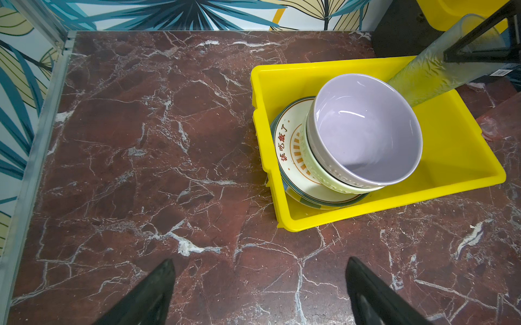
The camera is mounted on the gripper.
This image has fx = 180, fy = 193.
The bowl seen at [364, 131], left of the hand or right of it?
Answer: right
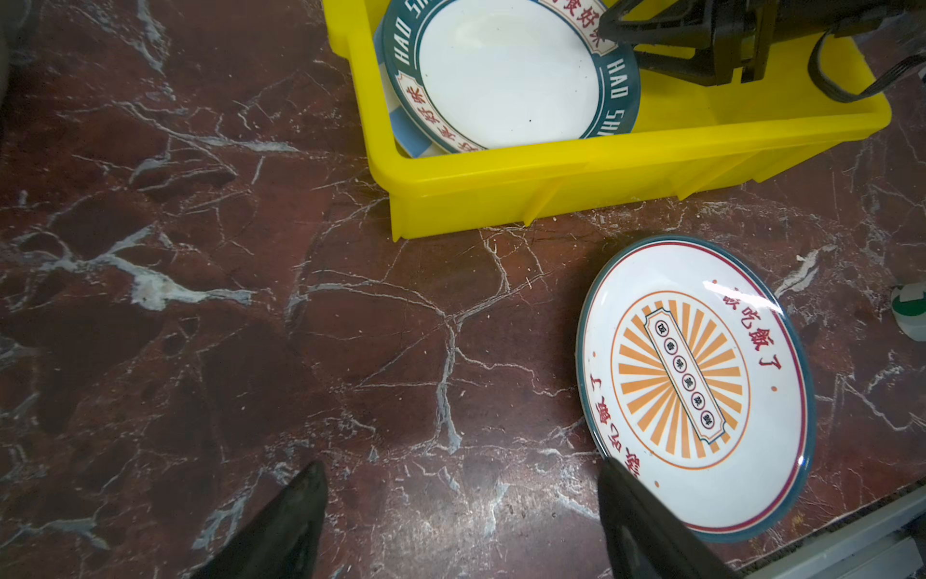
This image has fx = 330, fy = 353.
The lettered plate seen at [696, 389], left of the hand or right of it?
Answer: right
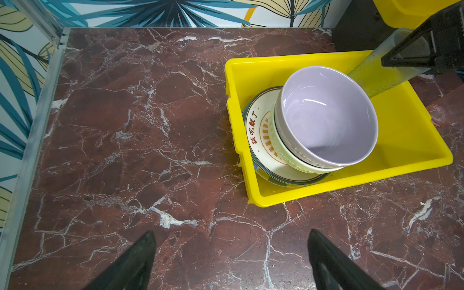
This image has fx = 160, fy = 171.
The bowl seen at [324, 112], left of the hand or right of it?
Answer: right
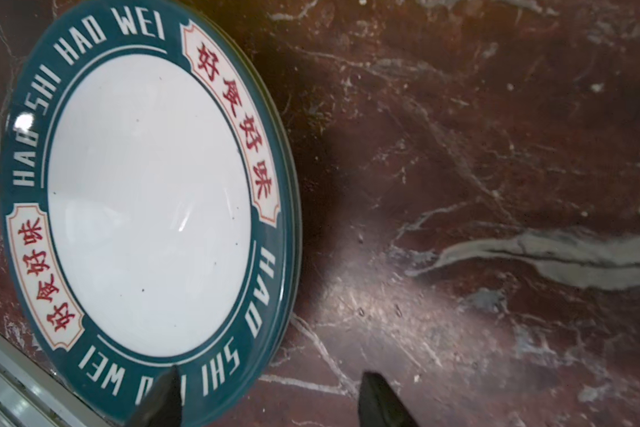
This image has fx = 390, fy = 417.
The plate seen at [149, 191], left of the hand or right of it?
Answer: left
